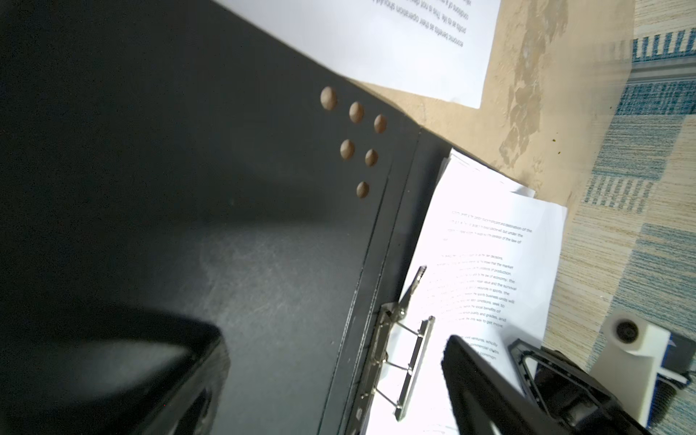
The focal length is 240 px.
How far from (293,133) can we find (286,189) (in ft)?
0.061

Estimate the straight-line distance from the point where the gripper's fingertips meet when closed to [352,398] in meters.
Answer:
0.079

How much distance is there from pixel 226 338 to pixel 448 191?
0.141 m

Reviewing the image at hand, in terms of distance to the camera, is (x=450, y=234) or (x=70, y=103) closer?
(x=70, y=103)

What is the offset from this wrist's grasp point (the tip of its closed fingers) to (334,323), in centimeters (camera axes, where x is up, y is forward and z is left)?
(-0.2, 2.8, 0.1)

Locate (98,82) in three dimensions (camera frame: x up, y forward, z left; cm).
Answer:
(2.8, 5.6, 5.6)

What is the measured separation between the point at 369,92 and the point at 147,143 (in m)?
0.081

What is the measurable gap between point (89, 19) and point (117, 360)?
0.260 ft

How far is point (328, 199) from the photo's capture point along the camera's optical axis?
10.2 centimetres

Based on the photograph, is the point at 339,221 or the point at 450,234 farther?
the point at 450,234

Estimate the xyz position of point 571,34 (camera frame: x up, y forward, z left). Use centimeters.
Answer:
(14.8, 21.7, -21.0)

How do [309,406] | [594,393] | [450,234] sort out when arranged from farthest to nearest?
[594,393] > [450,234] > [309,406]

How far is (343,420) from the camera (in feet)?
0.487

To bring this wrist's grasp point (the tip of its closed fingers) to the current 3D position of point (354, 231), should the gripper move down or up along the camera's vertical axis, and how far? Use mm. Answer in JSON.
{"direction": "up", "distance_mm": 42}

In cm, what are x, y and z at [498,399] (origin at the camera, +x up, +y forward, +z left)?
(-5.0, 6.9, -4.6)

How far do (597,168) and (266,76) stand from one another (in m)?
0.624

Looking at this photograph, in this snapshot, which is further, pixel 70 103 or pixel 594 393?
pixel 594 393

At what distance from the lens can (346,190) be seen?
107mm

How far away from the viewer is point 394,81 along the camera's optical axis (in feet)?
0.359

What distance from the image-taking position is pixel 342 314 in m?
0.124

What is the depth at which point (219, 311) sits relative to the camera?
8.2 centimetres

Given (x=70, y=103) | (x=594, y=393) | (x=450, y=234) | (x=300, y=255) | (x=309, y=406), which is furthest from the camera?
(x=594, y=393)

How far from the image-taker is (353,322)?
0.428 feet

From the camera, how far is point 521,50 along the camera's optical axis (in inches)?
6.86

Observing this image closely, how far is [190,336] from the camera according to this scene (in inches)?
3.04

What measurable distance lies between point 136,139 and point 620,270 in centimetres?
80.4

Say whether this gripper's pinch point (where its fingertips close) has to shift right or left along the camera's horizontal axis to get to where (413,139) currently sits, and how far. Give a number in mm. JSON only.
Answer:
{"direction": "right", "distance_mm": 40}
